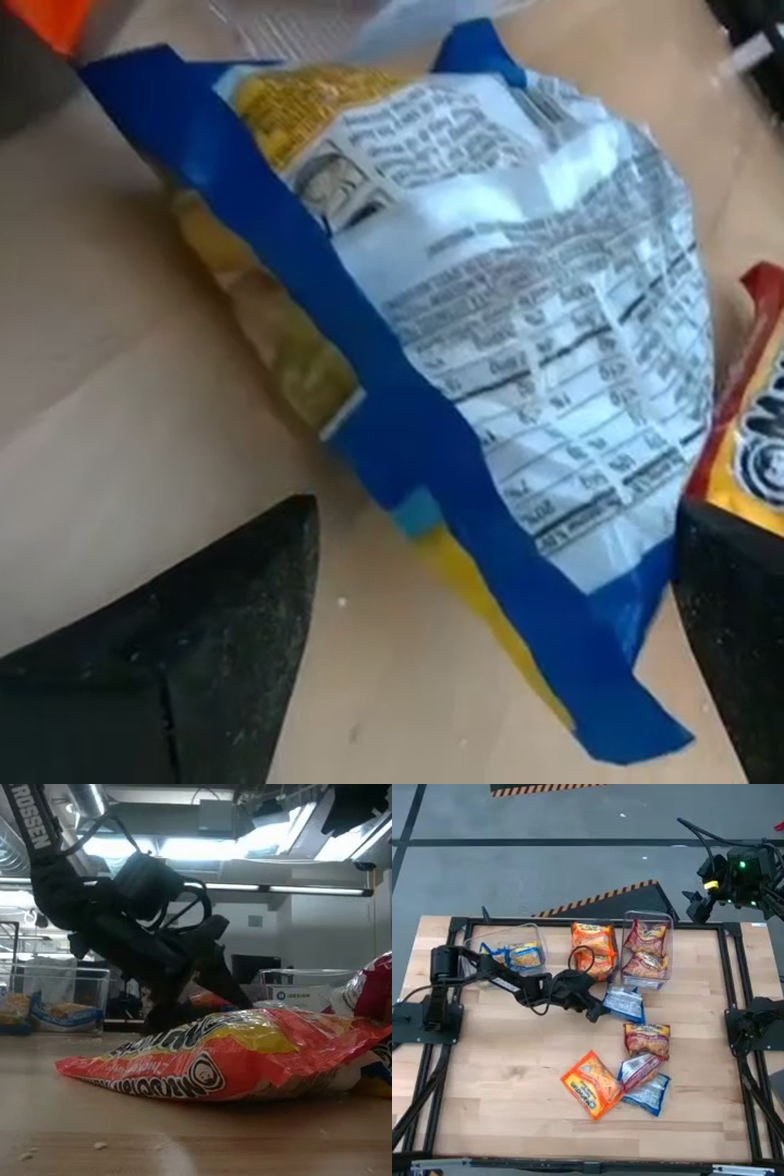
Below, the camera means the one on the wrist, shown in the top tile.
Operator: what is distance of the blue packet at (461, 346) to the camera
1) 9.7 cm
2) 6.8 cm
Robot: 1
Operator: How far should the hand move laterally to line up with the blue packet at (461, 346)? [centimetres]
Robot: 0.5 cm to the left
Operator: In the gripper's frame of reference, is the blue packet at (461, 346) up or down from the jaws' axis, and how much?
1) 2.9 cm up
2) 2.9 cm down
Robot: 1
